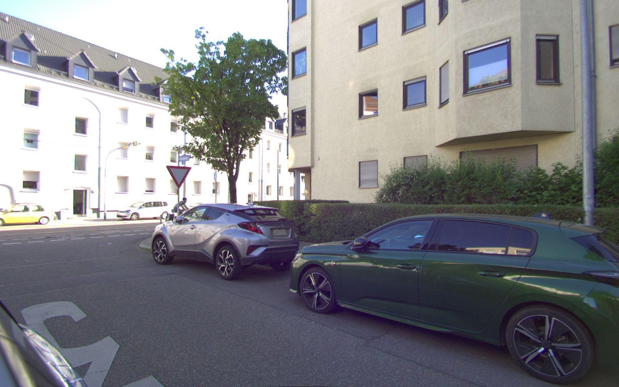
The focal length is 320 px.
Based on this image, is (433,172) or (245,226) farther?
(433,172)

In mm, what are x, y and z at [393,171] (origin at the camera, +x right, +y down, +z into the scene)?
(3268, -749, 11859)

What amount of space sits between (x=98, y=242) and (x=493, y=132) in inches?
544

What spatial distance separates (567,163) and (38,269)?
1315 centimetres

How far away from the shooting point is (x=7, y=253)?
9389 millimetres

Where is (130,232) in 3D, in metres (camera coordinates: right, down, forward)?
(-9.08, 2.01, 16.77)

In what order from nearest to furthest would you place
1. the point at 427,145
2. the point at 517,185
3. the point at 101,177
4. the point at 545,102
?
the point at 517,185 → the point at 545,102 → the point at 427,145 → the point at 101,177

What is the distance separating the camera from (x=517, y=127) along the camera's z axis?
8358mm

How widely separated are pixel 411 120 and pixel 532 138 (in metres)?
3.68

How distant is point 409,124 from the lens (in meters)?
11.5

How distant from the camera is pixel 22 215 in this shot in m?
20.8

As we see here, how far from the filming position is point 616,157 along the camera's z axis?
639 cm

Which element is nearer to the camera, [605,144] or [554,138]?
[605,144]

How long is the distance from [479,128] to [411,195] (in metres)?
2.58

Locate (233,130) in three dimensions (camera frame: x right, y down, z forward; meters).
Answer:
(-3.70, -3.13, 16.80)

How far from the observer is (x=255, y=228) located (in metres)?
6.46

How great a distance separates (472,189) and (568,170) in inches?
102

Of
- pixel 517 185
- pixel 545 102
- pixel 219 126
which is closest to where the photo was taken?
pixel 517 185

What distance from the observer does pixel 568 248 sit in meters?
2.89

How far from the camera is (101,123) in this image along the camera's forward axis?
27739 millimetres

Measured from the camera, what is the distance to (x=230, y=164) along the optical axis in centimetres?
1717

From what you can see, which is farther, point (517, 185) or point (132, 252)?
point (132, 252)

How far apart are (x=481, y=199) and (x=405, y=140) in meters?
4.17
